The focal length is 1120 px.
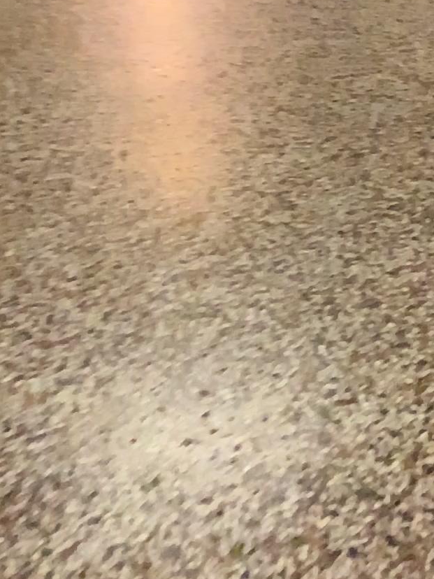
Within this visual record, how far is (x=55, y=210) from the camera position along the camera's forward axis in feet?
8.89

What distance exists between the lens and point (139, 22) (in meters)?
3.79

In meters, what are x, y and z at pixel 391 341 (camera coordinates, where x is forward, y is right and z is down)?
(2.28, 0.35, 0.10)

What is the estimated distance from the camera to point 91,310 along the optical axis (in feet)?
7.76

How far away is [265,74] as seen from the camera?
3.41m

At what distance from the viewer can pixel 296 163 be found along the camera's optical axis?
2.91m

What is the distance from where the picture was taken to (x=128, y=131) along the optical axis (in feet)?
10.1

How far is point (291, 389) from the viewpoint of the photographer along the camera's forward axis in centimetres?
215

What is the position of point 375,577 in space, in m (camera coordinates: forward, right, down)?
(1.77, 0.24, 0.44)

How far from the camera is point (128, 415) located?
2.08 m

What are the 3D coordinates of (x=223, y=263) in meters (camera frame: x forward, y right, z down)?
(2.52, 0.01, -0.06)

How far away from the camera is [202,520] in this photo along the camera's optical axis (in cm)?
187
